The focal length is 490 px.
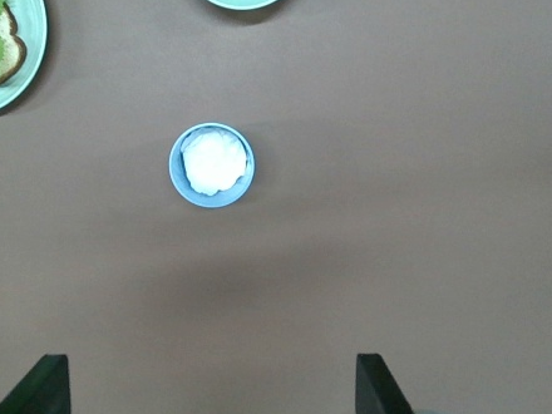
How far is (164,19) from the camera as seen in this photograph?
50.6cm

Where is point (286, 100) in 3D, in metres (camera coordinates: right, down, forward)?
(0.011, -0.118, 0.536)

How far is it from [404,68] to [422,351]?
1.120ft

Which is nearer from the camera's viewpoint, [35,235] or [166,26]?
[166,26]

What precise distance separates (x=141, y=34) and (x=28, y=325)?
1.208ft

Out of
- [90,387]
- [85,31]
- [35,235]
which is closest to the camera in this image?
[85,31]

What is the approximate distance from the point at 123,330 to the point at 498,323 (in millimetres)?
455

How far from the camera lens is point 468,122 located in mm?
556

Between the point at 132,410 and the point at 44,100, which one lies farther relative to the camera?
the point at 132,410

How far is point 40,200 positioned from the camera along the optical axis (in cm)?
53.9

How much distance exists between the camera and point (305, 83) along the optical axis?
0.533 m

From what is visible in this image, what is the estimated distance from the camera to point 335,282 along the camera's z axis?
1.929ft

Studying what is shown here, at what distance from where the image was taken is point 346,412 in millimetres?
628

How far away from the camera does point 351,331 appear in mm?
604

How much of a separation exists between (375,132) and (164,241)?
27.1 cm

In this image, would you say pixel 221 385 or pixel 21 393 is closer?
pixel 21 393

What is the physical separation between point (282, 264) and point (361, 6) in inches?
11.84

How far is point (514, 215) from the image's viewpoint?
585 millimetres

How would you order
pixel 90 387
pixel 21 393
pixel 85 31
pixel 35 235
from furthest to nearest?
pixel 90 387
pixel 35 235
pixel 85 31
pixel 21 393

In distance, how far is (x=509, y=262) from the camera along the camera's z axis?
598mm

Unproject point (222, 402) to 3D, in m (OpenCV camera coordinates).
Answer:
(-0.067, 0.242, 0.613)

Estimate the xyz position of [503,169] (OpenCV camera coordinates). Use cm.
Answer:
(26.0, -4.3, 57.2)

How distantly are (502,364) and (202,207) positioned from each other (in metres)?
0.419
